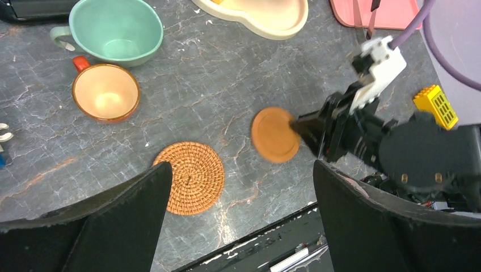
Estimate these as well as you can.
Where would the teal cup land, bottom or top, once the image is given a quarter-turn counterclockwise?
bottom
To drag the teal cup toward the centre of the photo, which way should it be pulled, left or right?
right
